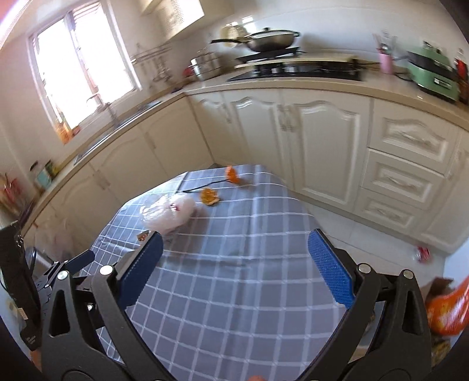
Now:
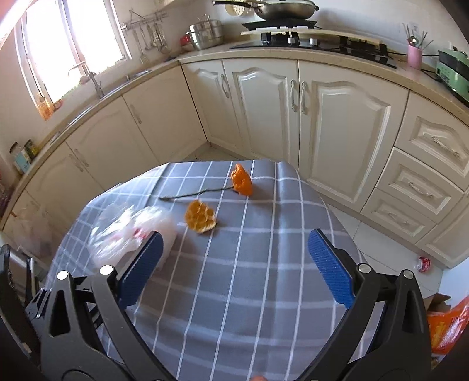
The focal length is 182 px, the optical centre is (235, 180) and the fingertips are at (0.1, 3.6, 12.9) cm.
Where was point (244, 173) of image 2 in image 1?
[233, 170]
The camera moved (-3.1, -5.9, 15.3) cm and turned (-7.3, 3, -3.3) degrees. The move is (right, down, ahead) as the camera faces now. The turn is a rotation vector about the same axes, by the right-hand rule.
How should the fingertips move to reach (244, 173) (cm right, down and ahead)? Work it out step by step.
In image 1: (233, 170)
Lens distortion: small
With the camera's turn undone = (233, 170) rotated by (7.3, -3, 3.3) degrees = (225, 146)
Parallax in y = 146 - 173 = -27 px
Pixels from centre = 146 - 180 = -34 px
Depth = (focal length × move down - pixels from centre × move ahead) / parallax = (182 × (-5.9) - (-34) × 15.3) / (-27) = (-1073.8 - (-520.2)) / (-27) = -553.6 / (-27) = 20.5 cm
Right of the camera = (x - centre x) × depth / focal length = (244 - 235) × 20.5 / 182 = 1.0 cm
Down from the camera = (y - centre y) × depth / focal length = (173 - 180) × 20.5 / 182 = -0.8 cm
Offset = (right, down, depth) - fingertips = (1.0, -0.8, 20.5) - (0.1, 3.6, 12.9) = (0.9, -4.4, 7.6) cm
If I closed now, would that point be between the fingertips? no
